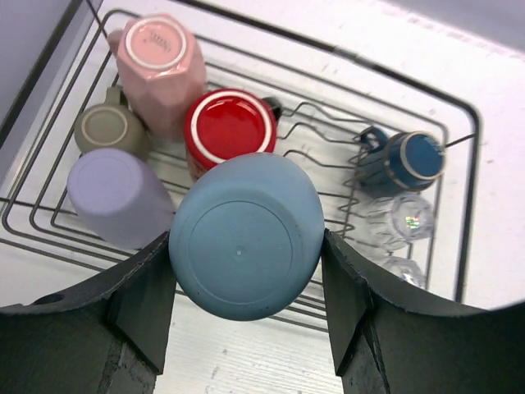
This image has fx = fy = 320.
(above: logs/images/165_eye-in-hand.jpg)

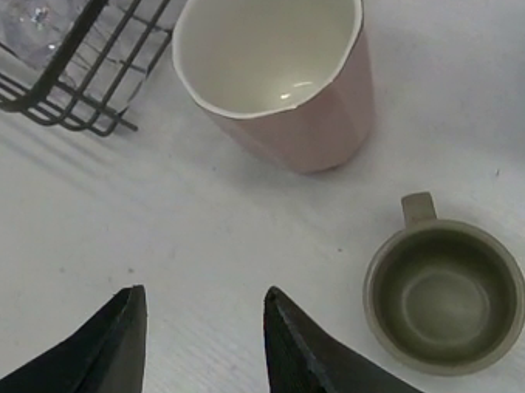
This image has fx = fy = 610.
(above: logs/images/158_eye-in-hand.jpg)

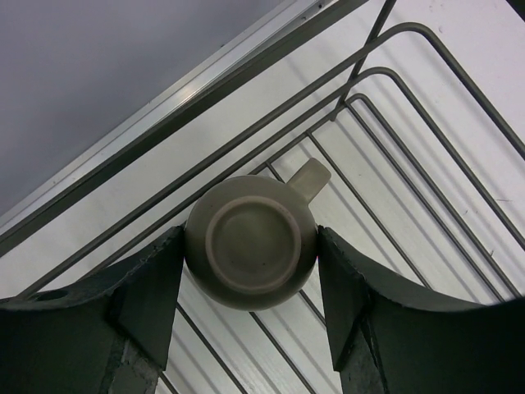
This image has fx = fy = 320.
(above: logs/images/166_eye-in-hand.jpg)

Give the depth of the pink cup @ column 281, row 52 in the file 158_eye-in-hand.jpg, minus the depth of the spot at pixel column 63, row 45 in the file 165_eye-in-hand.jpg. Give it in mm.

-70 millimeters

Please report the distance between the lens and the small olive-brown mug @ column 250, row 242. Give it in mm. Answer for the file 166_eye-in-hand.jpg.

130 millimeters

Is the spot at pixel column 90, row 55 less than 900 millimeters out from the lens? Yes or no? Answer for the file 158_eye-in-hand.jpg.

yes

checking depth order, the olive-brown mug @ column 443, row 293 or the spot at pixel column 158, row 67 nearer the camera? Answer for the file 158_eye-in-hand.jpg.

the olive-brown mug @ column 443, row 293

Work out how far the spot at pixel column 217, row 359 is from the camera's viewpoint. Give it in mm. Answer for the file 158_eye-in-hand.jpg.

337 millimeters

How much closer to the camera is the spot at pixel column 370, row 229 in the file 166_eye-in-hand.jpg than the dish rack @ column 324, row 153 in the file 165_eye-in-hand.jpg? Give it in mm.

197 millimeters

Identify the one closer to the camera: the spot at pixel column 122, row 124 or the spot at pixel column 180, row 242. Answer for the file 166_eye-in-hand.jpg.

the spot at pixel column 180, row 242

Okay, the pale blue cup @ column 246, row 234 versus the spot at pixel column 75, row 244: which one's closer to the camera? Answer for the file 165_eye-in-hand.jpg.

the pale blue cup @ column 246, row 234

